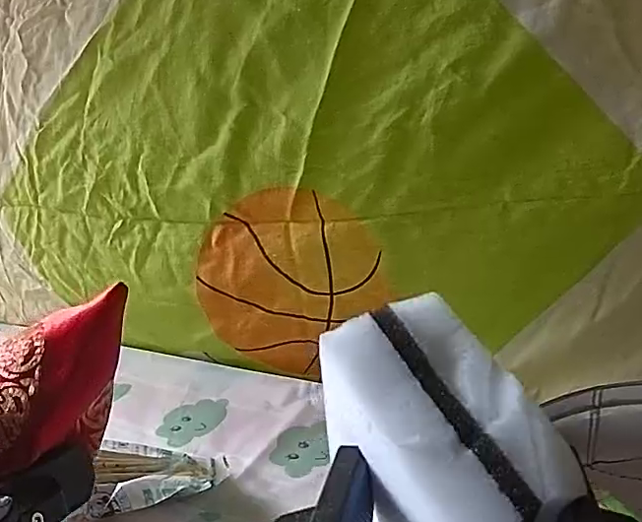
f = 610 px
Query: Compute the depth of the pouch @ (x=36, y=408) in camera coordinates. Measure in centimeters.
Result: The camera is 15.6 centimeters from the pouch @ (x=36, y=408).
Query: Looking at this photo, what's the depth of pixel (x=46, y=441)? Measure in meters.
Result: Pixel (x=46, y=441) sits about 0.158 meters away.
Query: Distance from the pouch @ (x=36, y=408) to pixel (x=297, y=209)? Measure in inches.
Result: Just about 10.0 inches.
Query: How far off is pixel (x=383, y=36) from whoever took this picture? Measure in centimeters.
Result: Depth: 33.8 centimeters.
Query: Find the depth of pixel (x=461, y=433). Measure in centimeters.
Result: Roughly 9.6 centimeters from the viewpoint.
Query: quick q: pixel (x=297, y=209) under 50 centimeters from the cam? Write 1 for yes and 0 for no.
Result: 1
